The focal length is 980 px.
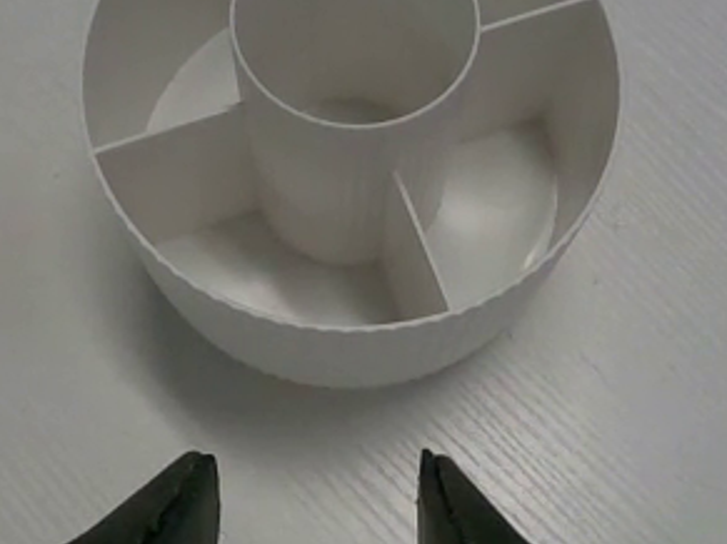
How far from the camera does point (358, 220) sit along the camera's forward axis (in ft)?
0.945

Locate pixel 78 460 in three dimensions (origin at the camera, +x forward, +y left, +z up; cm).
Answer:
(32.4, 9.6, -6.3)

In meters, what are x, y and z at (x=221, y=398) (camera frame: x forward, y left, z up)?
(0.333, 0.049, -0.043)

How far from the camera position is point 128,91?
12.26 inches

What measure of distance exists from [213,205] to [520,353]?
0.117 metres

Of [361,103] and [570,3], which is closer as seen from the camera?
[570,3]

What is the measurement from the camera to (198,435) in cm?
32.8

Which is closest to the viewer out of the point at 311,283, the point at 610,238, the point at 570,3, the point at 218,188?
the point at 570,3

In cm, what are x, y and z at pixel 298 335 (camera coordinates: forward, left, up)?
(25.2, 1.7, -1.7)

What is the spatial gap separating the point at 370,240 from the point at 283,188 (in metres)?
0.036

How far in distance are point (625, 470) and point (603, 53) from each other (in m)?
0.139

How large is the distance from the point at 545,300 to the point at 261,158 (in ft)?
0.409

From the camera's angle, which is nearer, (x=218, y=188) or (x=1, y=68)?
(x=218, y=188)

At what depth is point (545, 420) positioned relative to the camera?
33.4 centimetres

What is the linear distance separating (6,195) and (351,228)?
140 millimetres

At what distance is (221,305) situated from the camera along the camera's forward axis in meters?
0.251

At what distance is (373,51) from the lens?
30.9cm

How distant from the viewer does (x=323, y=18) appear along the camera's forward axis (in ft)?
0.956

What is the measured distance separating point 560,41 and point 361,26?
5.9cm

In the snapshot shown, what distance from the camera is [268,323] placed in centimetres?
24.8

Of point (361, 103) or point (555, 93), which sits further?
point (361, 103)

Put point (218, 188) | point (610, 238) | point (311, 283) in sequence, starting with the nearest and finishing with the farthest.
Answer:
point (218, 188) < point (311, 283) < point (610, 238)

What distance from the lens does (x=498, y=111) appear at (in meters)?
0.326
